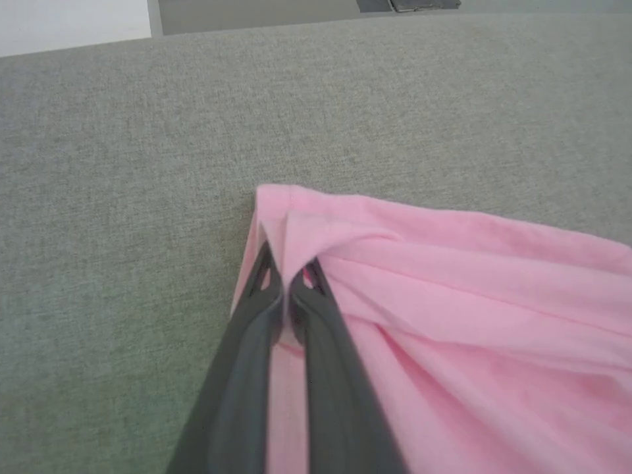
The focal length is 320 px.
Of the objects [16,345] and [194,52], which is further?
[194,52]

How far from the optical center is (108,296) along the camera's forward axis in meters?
0.105

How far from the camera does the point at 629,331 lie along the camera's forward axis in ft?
0.462

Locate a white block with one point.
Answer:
(61, 26)

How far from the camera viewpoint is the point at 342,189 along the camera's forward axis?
13.5cm

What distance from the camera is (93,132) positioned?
4.63 inches

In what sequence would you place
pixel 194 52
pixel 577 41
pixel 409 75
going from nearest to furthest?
pixel 194 52
pixel 409 75
pixel 577 41

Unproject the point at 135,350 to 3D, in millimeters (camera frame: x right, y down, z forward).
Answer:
(-60, 38, 103)

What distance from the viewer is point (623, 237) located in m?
0.166

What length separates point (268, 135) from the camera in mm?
134

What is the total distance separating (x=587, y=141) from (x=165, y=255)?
208mm

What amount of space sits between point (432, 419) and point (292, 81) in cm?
14.3

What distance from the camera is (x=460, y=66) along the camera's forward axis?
0.555 ft

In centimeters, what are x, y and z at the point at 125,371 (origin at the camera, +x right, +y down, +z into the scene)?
(-6.3, 4.5, 10.1)

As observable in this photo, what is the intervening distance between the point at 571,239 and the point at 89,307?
0.632 ft

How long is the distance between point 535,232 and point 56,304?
18.7cm

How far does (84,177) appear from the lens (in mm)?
112

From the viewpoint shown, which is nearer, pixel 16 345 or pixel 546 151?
pixel 16 345
